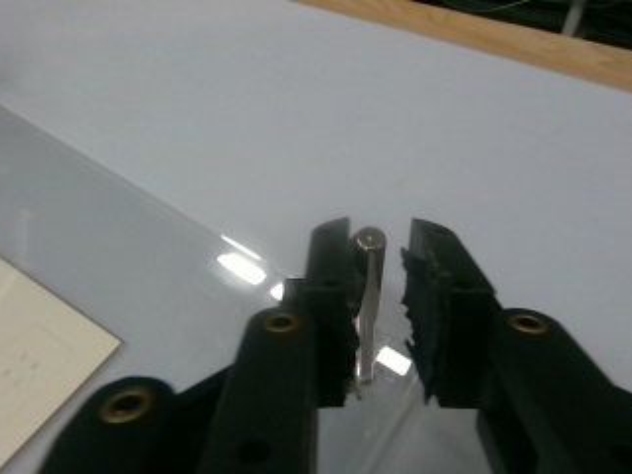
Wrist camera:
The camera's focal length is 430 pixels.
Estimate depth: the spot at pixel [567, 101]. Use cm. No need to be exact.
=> 22 centimeters
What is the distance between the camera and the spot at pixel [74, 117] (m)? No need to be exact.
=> 0.25 meters
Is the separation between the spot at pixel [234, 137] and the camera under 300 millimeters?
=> yes
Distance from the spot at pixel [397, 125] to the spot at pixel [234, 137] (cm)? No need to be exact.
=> 8 centimeters
